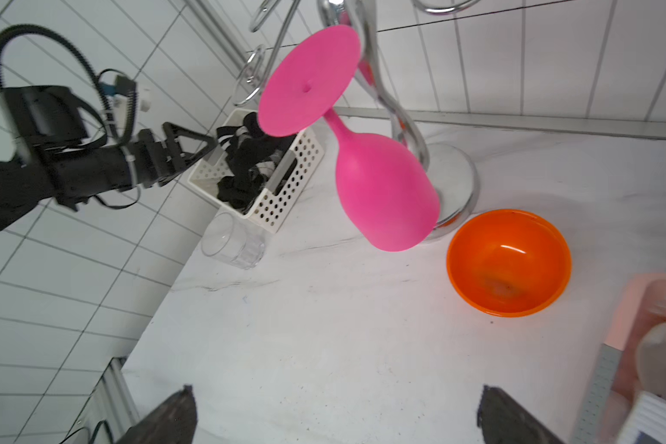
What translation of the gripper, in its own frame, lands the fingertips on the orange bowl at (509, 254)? 20.0 cm to the right / 7.5 cm down / 23.2 cm forward
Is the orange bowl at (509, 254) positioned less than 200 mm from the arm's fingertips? No
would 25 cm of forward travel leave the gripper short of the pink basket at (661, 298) No
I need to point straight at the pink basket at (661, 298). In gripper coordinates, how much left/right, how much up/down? 26.0 cm to the right / 5.3 cm down
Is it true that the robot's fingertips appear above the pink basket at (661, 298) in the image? No
